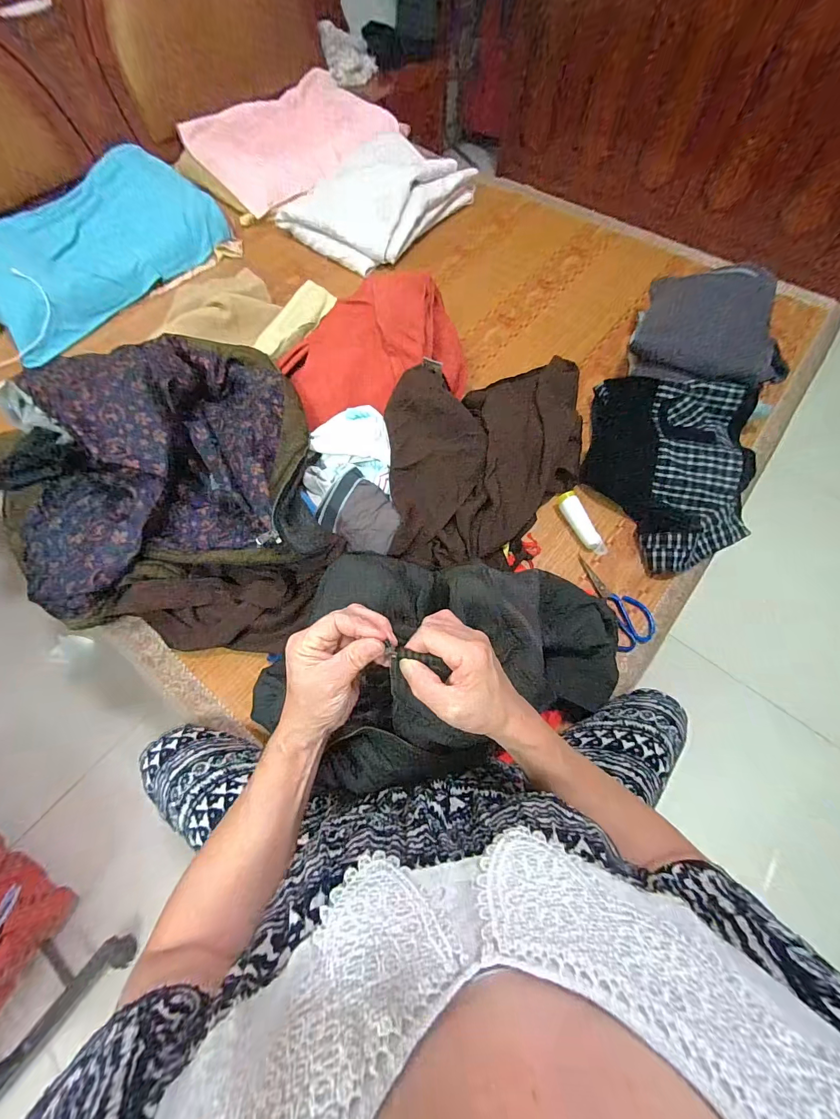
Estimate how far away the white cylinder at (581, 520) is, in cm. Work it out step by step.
Edge pixels: (563, 494), (599, 556)
Actual size ≈ 14.3 cm
Size in the image = √((599 − 563)² + (556 − 494)²) = 72 px
Focal length ≈ 390 px
Distance = focal length × actual size ÷ size in the image = 390 × 14.3 ÷ 72 = 77.5 cm
